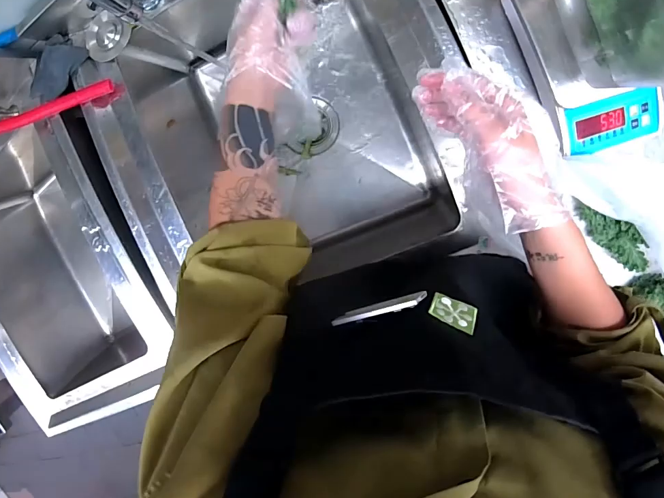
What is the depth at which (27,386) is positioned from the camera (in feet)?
2.211

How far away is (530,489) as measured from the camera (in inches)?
6.56

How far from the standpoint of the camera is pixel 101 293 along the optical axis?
918 mm

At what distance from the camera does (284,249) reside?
0.393 m

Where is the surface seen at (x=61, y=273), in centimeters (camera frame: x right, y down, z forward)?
(-69.1, 4.8, 91.4)

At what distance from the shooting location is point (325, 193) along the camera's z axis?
32.77 inches

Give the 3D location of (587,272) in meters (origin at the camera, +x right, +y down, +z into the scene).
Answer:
(0.209, 0.016, 0.300)

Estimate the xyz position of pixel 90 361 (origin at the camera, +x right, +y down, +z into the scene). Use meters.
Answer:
(-0.557, 0.247, 0.827)

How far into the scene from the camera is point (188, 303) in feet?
1.099

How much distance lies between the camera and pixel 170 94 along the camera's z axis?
667 millimetres

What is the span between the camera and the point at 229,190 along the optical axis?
36.0 centimetres

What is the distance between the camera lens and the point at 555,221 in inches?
11.21
